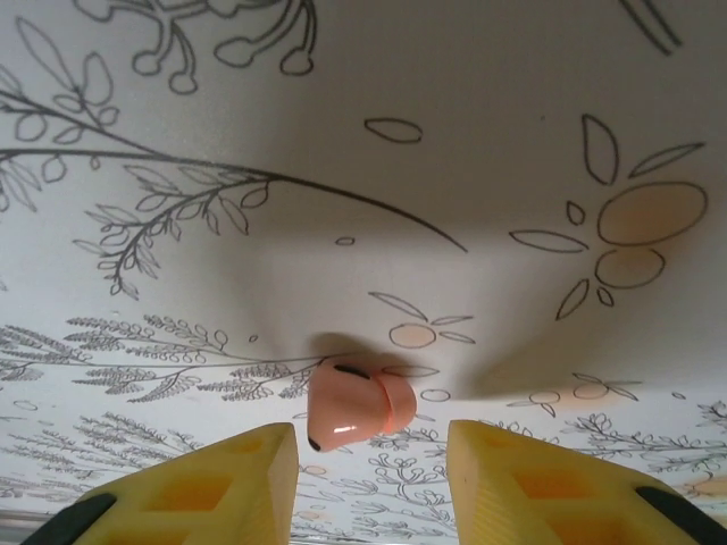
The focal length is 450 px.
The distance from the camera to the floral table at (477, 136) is 0.052 m.
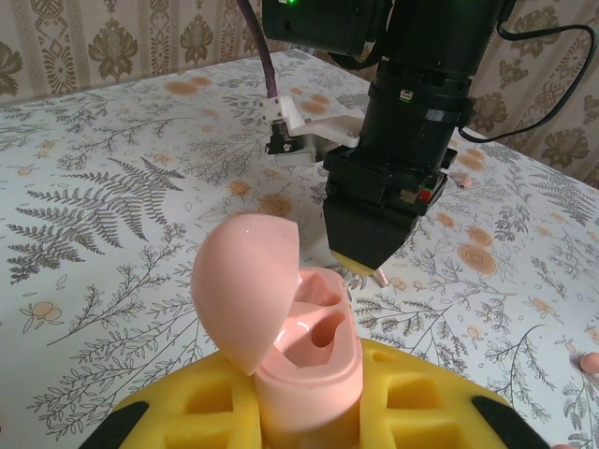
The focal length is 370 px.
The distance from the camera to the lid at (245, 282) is 0.061 m.
